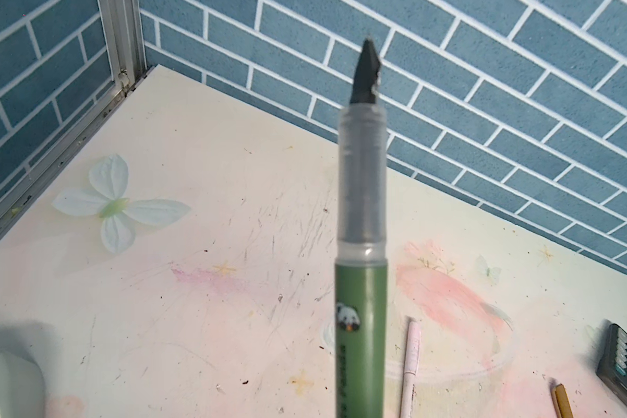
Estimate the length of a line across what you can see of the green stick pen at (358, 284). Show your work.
Physical size ≈ 1.1 cm
Edge pixels: (335, 284), (386, 284)
Size in pixels = 386 − 335 = 51 px
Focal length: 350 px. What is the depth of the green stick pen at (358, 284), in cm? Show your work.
Distance = focal length × physical size ÷ size in pixels = 350 × 1.1 ÷ 51 = 7.5 cm
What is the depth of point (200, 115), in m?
0.466
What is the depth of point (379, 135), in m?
0.075
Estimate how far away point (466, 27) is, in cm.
40.3
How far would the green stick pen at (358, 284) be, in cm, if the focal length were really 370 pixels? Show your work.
Distance = focal length × physical size ÷ size in pixels = 370 × 1.1 ÷ 51 = 8.0 cm
